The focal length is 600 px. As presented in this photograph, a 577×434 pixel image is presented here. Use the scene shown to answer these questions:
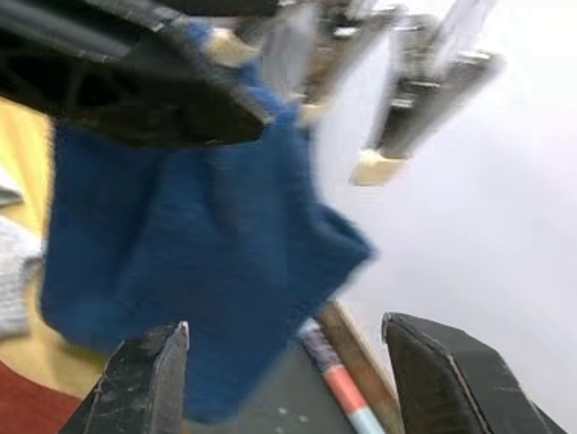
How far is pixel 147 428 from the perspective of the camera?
0.212 feet

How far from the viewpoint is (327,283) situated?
0.770ft

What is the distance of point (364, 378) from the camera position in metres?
1.172

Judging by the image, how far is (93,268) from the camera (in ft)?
0.828

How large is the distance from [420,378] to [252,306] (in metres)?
0.162

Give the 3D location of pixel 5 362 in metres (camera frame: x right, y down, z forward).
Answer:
(-0.141, 0.072, 0.283)

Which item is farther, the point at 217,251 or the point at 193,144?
the point at 217,251

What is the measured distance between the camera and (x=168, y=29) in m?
0.115

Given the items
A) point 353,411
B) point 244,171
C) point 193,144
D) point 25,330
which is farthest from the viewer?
point 353,411

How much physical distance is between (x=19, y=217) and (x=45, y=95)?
26.5 cm

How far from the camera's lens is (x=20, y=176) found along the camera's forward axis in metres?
0.386

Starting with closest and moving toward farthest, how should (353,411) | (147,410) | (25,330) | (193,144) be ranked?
(147,410), (193,144), (25,330), (353,411)

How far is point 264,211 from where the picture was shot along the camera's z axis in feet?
0.729

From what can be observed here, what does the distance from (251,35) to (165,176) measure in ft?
0.227

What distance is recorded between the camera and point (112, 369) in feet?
0.248

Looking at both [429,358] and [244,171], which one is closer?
[429,358]

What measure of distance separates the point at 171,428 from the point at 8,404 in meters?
0.221

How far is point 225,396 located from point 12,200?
0.629 feet

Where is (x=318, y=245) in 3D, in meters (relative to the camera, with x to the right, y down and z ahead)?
(0.011, 0.011, 0.226)

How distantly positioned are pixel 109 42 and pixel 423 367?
0.081 meters

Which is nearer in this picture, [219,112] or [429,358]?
[429,358]

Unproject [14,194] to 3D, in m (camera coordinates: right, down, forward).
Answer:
(-0.170, -0.014, 0.361)

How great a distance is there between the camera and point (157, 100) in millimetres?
120
